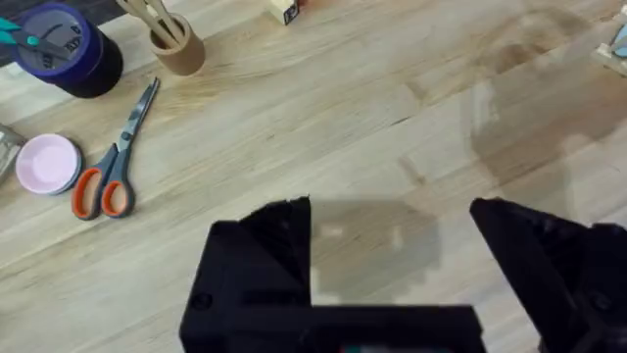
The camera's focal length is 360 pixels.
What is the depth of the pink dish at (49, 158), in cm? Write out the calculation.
Actual size ≈ 7.8 cm
Opposite edges: (48, 134), (48, 193)
Size in the image = 193 - 134 = 59 px
Distance from the camera = focal length · actual size / size in the image = 360 · 7.8 / 59 = 47.6 cm
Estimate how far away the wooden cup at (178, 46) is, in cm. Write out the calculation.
Actual size ≈ 5.7 cm
Opposite edges: (161, 62), (194, 33)
Size in the image = √((194 - 161)² + (62 - 33)²) = 44 px
Distance from the camera = focal length · actual size / size in the image = 360 · 5.7 / 44 = 46.6 cm
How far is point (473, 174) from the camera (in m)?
0.47
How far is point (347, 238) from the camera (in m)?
0.46
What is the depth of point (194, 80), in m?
0.50
